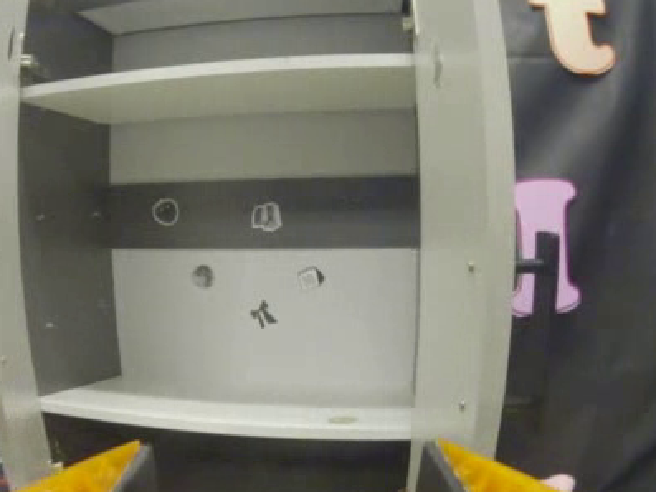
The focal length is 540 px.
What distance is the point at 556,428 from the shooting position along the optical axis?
1.111m

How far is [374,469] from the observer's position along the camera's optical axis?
0.874 m

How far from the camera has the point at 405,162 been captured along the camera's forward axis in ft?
2.868

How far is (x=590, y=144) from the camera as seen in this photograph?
1045mm

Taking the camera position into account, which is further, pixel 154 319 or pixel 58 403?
pixel 154 319

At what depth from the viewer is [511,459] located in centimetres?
112.2

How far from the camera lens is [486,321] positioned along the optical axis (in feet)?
0.947

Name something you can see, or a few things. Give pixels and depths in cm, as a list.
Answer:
- light grey shoe cabinet [228,86]: 61.7 cm

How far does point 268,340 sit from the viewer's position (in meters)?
0.915

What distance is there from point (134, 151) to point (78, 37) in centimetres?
26.2

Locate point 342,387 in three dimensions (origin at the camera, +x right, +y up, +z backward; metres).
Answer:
(0.029, -0.277, -0.888)

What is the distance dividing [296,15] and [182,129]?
29.9 cm

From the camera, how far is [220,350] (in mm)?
920

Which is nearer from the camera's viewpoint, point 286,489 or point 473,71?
point 473,71

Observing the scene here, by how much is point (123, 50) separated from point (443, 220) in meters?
0.735

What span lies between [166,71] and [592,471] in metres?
1.343

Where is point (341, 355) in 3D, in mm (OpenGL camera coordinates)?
(25, -219, -911)

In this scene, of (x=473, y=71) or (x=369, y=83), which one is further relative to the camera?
(x=369, y=83)
